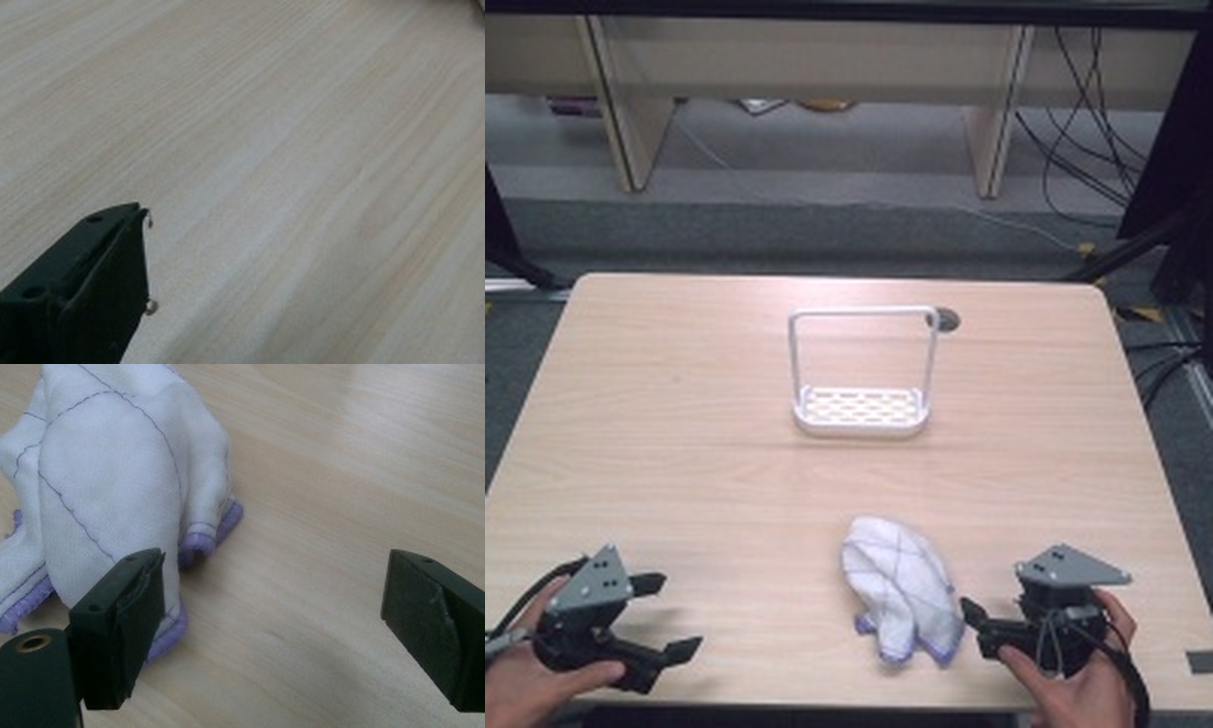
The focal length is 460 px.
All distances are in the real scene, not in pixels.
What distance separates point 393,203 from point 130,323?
3.96 inches

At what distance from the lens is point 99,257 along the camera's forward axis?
7.8 cm

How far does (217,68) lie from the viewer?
187mm

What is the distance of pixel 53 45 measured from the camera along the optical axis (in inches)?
7.41

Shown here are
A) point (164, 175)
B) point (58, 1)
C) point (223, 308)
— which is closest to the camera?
point (223, 308)

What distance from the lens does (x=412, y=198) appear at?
0.16 m

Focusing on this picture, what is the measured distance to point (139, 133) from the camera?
165 mm

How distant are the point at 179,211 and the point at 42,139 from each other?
5.4 centimetres

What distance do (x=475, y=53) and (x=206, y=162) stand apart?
14.0 centimetres

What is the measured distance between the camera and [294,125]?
0.565 ft

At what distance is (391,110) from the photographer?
18.0 cm

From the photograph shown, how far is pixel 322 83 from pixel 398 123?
3.5cm

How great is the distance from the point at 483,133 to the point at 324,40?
7.9 cm

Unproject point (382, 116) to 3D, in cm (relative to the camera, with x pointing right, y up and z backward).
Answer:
(5.6, 2.6, -17.8)

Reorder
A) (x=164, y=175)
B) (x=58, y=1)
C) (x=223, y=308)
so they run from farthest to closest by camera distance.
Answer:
(x=58, y=1) > (x=164, y=175) > (x=223, y=308)

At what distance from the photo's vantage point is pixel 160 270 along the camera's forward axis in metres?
0.14

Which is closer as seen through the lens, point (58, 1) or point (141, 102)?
point (141, 102)

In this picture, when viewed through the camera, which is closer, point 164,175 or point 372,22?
point 164,175

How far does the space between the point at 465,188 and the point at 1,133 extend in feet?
0.54

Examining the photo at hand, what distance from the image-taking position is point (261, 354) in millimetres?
124

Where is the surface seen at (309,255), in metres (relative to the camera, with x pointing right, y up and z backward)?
(0.021, -0.023, -0.142)

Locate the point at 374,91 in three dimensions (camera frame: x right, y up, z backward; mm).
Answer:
(55, 37, -186)

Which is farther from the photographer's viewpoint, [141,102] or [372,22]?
[372,22]
